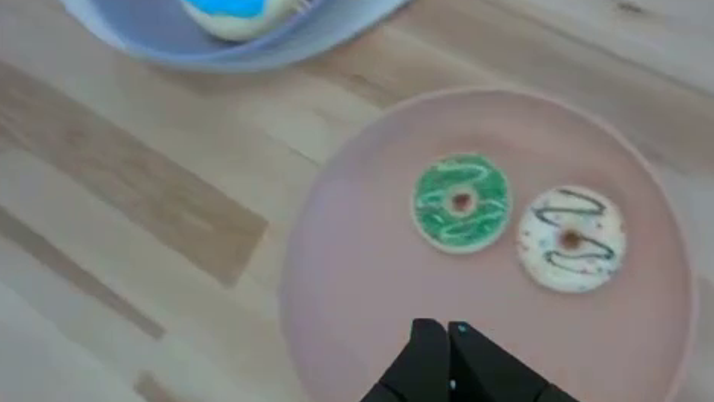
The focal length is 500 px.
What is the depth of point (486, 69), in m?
0.26
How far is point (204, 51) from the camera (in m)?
0.29
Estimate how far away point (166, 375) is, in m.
0.30
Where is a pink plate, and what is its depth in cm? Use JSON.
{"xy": [602, 340], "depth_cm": 23.0}
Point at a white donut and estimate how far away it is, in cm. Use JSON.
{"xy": [571, 241], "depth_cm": 22.6}
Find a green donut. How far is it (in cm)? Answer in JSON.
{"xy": [463, 200], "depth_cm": 24.0}
